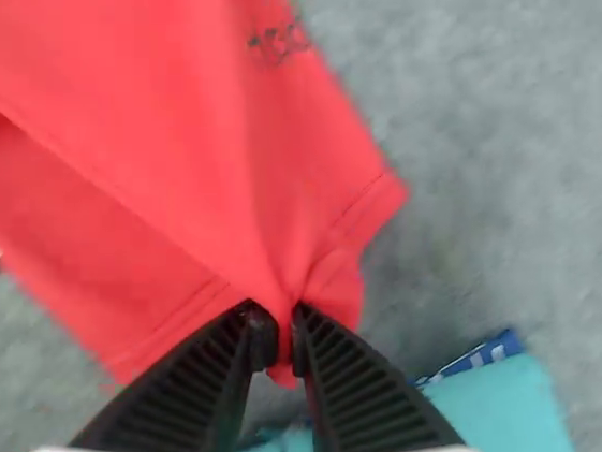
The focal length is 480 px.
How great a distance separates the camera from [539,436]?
229mm

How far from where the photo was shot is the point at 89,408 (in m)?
0.219

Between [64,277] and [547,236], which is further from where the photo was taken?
[547,236]

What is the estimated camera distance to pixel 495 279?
0.270 metres

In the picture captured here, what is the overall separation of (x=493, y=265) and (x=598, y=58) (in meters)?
0.129

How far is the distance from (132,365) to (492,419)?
0.165 m

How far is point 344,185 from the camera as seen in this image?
8.56 inches

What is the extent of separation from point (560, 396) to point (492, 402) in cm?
10.6

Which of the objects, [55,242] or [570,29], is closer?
[55,242]

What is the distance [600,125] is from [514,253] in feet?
0.294

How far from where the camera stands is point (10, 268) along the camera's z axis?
0.193m

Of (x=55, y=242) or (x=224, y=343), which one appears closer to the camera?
(x=224, y=343)

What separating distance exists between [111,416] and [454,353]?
0.225 meters

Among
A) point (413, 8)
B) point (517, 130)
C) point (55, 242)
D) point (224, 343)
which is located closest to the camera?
point (224, 343)

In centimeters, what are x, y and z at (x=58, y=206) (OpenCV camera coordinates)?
(-9.3, -0.7, 18.9)

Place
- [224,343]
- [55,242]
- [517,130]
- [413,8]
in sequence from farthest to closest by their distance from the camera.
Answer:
[517,130] > [413,8] > [55,242] > [224,343]

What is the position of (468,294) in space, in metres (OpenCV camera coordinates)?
(0.093, 0.038, 0.266)

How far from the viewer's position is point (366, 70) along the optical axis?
0.748 feet

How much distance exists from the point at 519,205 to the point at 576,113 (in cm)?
6.1

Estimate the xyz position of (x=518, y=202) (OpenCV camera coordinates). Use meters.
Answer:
(0.121, -0.013, 0.266)

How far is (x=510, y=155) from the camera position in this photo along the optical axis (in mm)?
260

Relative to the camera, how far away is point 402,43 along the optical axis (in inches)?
9.10

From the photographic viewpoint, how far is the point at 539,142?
264 mm
